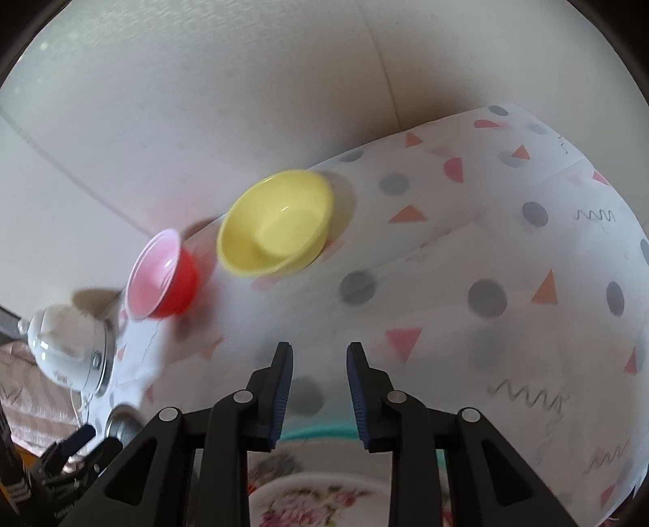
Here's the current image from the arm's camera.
1. distance from camera to pixel (210,421) in cm?
6.3
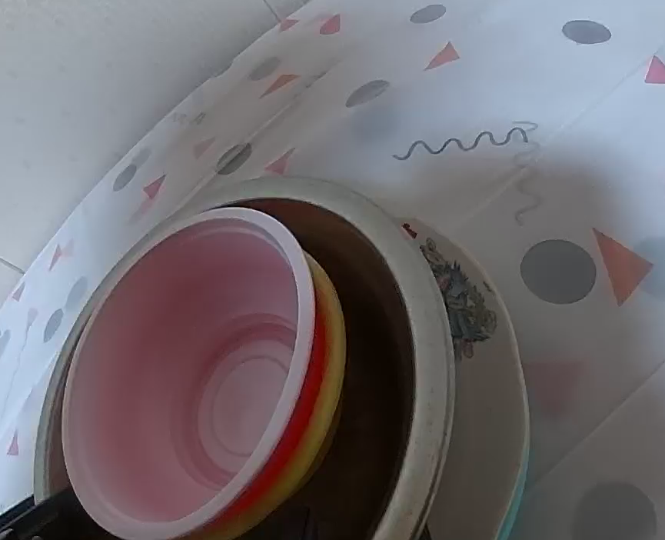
2. distance from camera to pixel (32,120) in cm?
37.5
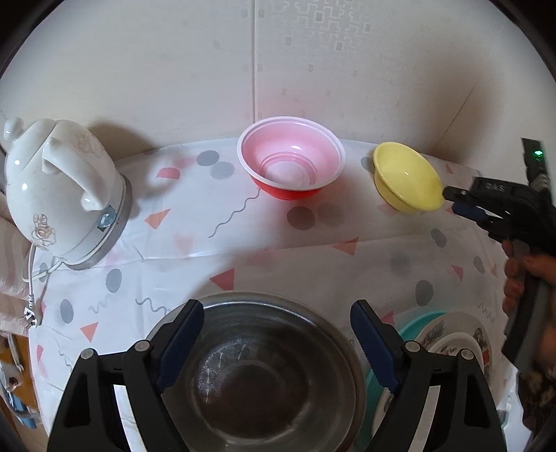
3. distance from camera to pixel (127,250) in cm?
19.9
